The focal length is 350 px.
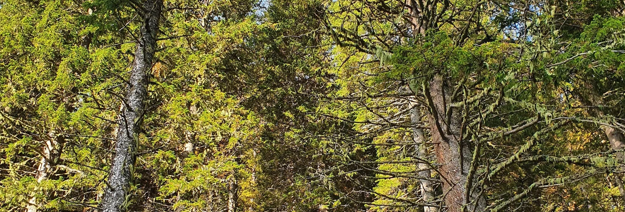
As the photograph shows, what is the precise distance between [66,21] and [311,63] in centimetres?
769

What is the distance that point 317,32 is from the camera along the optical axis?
4.26 metres

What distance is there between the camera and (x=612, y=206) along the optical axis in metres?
13.3

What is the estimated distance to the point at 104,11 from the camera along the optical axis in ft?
18.5

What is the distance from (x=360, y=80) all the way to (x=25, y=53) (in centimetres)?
934

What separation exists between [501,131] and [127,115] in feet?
16.7

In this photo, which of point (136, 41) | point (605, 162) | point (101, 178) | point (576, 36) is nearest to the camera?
point (605, 162)

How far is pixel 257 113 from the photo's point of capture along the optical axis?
44.7 feet

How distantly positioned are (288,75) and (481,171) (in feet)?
34.5

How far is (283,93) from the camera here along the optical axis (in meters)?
13.3

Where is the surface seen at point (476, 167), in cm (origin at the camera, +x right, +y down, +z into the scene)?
(161, 60, 335)

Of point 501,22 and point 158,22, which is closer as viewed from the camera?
point 158,22

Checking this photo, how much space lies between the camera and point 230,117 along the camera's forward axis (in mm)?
11371

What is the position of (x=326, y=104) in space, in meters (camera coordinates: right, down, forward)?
(0.24, -0.03, 6.11)

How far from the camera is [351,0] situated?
538cm

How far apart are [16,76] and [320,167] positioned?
9.56 m

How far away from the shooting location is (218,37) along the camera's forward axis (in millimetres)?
11779

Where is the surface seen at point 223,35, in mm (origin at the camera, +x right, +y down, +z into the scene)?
(-2976, -2358, 11753)

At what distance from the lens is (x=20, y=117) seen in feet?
34.6

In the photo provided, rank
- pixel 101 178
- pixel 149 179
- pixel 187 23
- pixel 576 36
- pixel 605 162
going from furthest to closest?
pixel 149 179
pixel 187 23
pixel 101 178
pixel 576 36
pixel 605 162

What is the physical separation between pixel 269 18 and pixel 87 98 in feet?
25.7

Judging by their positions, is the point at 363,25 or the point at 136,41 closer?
the point at 363,25

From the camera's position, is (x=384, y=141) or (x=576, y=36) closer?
(x=576, y=36)
